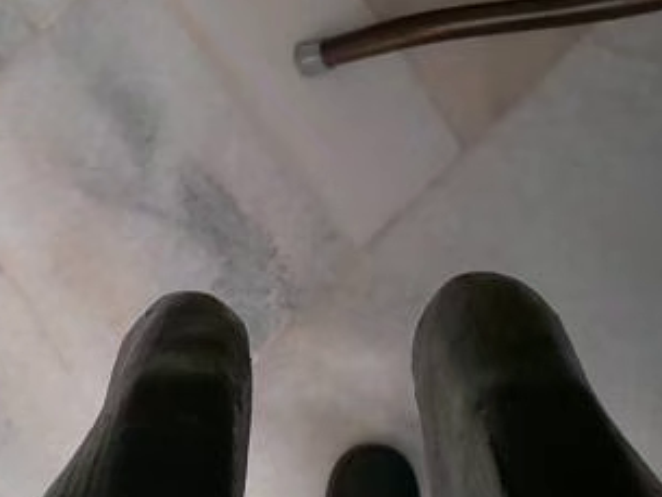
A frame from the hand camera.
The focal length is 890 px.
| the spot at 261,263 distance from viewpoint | 66.4cm |
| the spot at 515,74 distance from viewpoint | 68.9cm |
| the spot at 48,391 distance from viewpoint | 64.0cm |
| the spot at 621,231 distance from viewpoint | 68.6cm |
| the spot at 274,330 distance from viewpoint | 66.2cm |
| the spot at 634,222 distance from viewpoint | 68.8cm |
